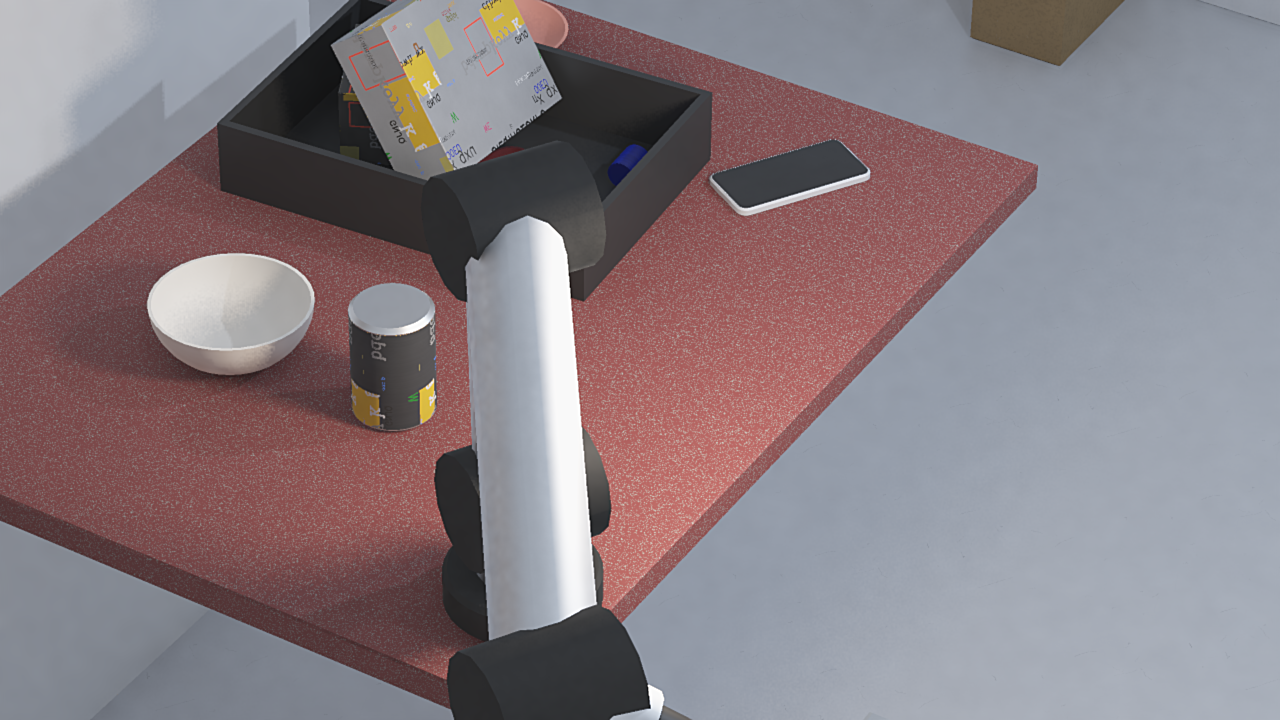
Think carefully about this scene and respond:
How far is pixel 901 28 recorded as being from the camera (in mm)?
5609

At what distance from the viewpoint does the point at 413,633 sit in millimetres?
3412

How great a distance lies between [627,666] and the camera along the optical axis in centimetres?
290.5

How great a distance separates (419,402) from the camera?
361.3cm

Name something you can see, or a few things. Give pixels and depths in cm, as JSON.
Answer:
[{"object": "box", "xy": [445, 80], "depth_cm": 384.2}, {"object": "phone", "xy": [789, 177], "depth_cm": 393.4}]

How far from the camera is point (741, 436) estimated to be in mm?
3628

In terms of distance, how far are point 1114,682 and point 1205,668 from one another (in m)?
0.10

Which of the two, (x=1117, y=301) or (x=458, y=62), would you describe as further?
(x=1117, y=301)

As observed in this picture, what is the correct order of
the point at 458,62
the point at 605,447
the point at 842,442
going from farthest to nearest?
the point at 842,442
the point at 458,62
the point at 605,447

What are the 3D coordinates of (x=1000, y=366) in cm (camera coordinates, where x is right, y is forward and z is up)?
(42.8, 500.4, -0.8)

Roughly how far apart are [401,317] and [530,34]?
25.12 inches

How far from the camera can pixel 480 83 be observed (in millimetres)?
3885

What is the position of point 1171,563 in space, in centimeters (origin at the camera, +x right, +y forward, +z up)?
(59.4, 471.0, -22.7)

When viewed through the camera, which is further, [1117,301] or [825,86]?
[825,86]

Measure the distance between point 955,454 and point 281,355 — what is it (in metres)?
1.39

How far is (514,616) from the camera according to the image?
2939 mm

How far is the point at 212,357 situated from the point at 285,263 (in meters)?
0.14

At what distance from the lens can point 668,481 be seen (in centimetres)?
357.6
